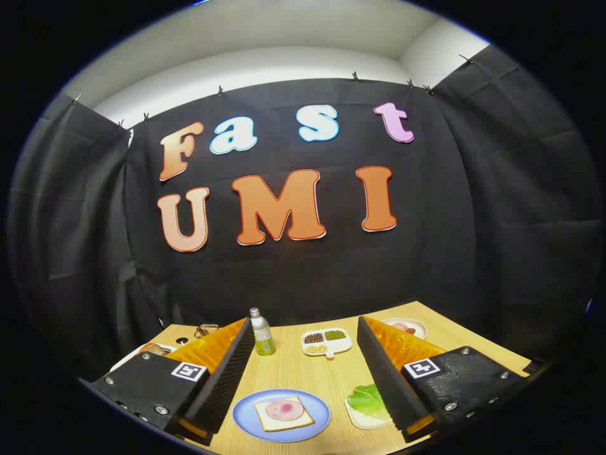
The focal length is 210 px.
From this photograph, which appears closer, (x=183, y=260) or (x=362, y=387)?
(x=362, y=387)

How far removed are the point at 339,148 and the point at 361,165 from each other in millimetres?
126

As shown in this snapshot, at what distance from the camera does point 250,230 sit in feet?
2.71

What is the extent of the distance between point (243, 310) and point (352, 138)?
1.00m

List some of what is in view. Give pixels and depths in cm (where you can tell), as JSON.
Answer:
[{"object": "small white tray", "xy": [355, 419]}, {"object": "brown bread slice", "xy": [151, 349]}, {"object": "white plate", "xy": [405, 327]}, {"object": "small bottle", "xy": [261, 332], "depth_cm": 51.2}, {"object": "blue plate", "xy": [250, 423]}]

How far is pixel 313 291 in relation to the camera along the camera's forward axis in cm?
81.8

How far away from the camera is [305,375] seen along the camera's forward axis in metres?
0.41

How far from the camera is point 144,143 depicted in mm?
864

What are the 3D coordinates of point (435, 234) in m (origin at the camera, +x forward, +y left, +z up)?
(0.806, -0.606, -0.028)

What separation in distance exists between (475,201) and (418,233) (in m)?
0.42

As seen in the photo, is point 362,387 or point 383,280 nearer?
point 362,387

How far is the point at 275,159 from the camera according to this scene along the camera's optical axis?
0.83m

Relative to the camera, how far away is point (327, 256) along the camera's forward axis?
2.683 ft

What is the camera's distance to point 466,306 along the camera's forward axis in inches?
31.21

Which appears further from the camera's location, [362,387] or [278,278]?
[278,278]

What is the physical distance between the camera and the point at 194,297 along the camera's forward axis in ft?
2.81

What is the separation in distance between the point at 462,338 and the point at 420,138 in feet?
3.25

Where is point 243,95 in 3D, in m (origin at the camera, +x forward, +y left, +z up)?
(0.840, 0.313, 0.803)
